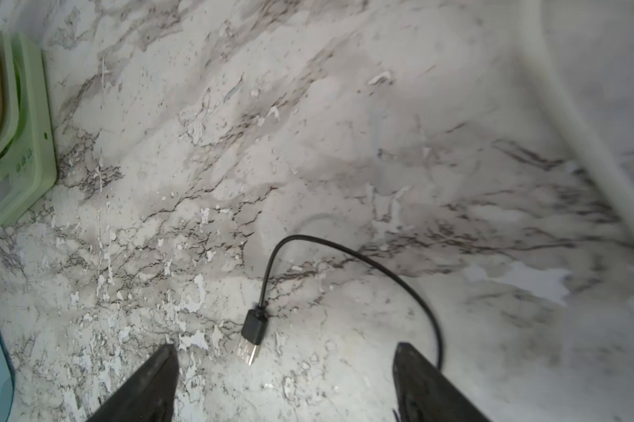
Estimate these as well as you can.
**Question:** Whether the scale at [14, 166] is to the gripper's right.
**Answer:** No.

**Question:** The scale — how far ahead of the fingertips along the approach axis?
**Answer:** Looks like 0.214 m.

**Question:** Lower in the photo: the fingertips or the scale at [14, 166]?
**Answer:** In the photo, the fingertips appear lower than the scale at [14, 166].

